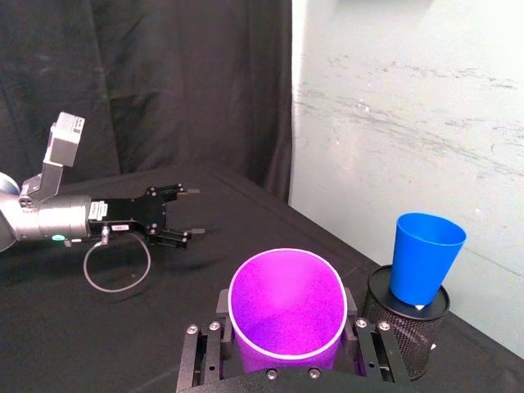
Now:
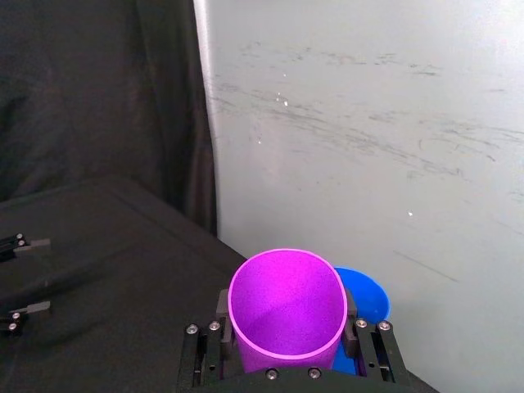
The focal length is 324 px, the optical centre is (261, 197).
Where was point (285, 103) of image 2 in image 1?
[366, 109]
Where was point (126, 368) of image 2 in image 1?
hidden
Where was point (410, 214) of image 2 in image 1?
[478, 210]
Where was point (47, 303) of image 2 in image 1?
[203, 229]
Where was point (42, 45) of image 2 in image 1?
[177, 52]
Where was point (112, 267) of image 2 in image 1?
[222, 225]
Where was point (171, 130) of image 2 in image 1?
[260, 127]
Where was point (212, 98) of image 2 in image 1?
[297, 103]
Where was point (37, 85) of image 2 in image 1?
[168, 83]
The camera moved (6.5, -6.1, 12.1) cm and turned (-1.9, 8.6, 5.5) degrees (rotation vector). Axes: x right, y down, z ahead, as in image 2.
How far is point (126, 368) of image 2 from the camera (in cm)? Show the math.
Same point in image 1: hidden, so can't triangulate
Estimated depth ≈ 35.0 cm
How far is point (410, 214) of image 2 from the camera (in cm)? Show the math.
Same point in image 1: (478, 210)
Lens distortion: small
With the camera's turn undone = (478, 210) rotated by (1.9, -8.6, -5.5) degrees = (413, 182)
Disparity in y = 182 - 214 = -32 px
Pixels from centre = 182 - 197 = -15 px
Depth = (focal length × move down - pixels from centre × move ahead) / disparity = (324 × (-6.1) - (-15) × 12.1) / (-32) = (-1976.4 - (-181.5)) / (-32) = -1794.9 / (-32) = 56.1 cm
